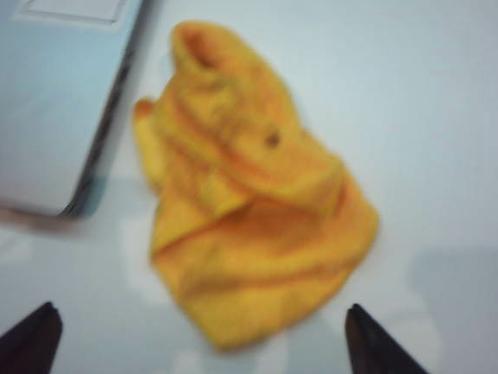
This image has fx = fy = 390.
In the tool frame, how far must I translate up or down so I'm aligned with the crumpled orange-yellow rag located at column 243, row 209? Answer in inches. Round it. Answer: The gripper should go 3 inches down.
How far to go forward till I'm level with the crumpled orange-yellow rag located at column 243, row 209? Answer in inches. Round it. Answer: 5 inches in the pointing direction.
